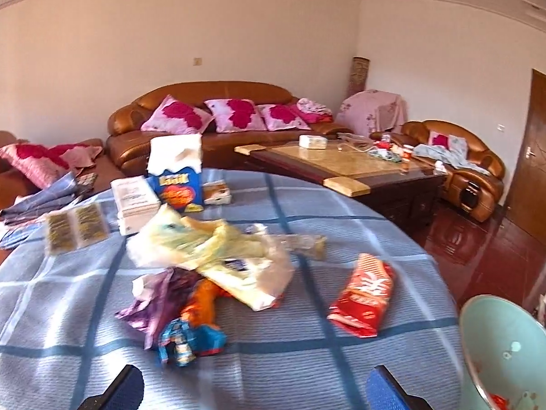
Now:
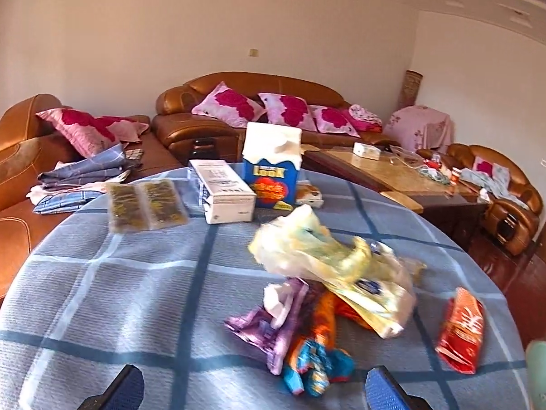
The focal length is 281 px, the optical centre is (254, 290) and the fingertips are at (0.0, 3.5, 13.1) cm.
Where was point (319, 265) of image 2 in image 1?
[172, 253]
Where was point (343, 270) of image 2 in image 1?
[194, 253]
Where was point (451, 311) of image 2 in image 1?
[350, 278]
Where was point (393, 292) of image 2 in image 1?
[257, 266]
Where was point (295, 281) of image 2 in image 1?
[167, 270]
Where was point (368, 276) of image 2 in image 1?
[235, 256]
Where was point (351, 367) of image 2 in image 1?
[221, 340]
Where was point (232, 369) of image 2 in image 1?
[120, 350]
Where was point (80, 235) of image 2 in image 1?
[23, 262]
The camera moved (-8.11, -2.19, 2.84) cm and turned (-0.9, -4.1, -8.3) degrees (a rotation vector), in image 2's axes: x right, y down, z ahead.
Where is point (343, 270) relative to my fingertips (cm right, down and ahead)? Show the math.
In image 1: (194, 253)
Lens distortion: small
Corrected for the turn = (194, 253) rotated by (0.9, 4.1, 8.3) degrees = (221, 242)
Disparity in x = 221 - 343 = -122 px
Pixels from centre = 221 - 254 = -33 px
Depth = (focal length · move right - pixels from centre · move ahead) / disparity = (281 · (-8.11) - (-33) · 2.84) / (-122) = (-2278.91 - (-93.72)) / (-122) = -2185.19 / (-122) = 17.9 cm
Right of the camera ≈ 6.0 cm
Down from the camera ≈ -1.4 cm
From the fingertips = (right, down, depth) - fingertips = (6.0, -1.4, 17.9) - (0.0, 3.5, 13.1) = (6.0, -4.9, 4.8) cm
Between the fingers? no
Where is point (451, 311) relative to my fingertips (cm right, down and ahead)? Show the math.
In image 1: (350, 278)
Lens distortion: too large to triangulate
Estimated depth ≈ 22.9 cm
Right of the camera ≈ 19.7 cm
Down from the camera ≈ 2.1 cm
From the fingertips = (right, down, depth) - fingertips = (19.7, 2.1, 22.9) - (0.0, 3.5, 13.1) = (19.7, -1.4, 9.8) cm
Between the fingers? no
